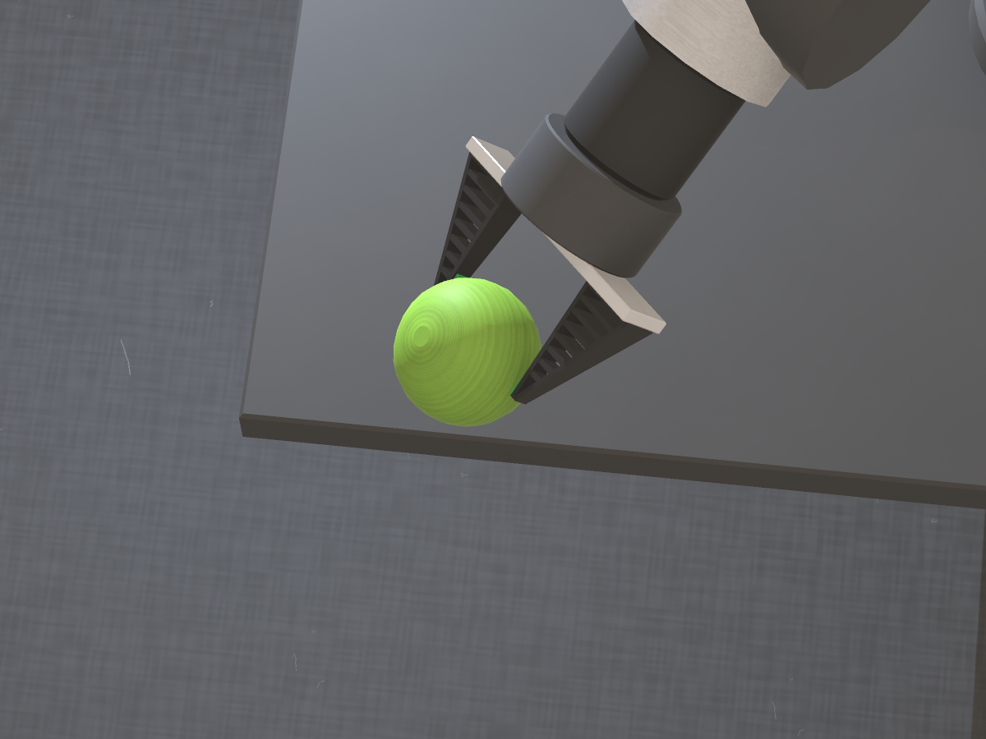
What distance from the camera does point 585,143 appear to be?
152.8 cm

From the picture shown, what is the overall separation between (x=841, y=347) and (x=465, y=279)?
1.169 ft

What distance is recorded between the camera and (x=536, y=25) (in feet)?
6.375

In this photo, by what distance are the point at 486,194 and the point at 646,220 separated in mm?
89

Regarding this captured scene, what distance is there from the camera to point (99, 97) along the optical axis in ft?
9.809

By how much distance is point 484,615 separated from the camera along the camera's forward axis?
9.248ft

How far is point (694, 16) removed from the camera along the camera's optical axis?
1498 millimetres

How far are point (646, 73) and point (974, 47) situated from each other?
17.87 inches

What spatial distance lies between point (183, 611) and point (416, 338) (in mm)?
1297

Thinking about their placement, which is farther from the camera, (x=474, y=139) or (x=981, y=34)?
(x=981, y=34)

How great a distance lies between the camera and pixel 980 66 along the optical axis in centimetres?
192.5

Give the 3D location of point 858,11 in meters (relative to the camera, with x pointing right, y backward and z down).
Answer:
(0.146, -1.485, -0.144)

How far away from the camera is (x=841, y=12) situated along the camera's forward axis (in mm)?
1471

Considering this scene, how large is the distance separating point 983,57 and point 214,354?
1105mm

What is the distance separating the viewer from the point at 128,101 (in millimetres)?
2988

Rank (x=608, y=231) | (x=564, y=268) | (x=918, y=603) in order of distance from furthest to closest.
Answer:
1. (x=918, y=603)
2. (x=564, y=268)
3. (x=608, y=231)

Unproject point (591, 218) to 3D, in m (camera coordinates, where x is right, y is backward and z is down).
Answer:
(0.040, -1.524, -0.062)

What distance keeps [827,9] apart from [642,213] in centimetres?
12.3

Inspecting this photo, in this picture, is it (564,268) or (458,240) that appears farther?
(564,268)

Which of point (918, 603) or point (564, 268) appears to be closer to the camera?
point (564, 268)

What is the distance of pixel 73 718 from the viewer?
9.159 ft

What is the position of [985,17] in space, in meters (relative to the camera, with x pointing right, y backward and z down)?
(0.253, -1.903, -0.181)

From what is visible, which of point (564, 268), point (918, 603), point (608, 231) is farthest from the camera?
point (918, 603)
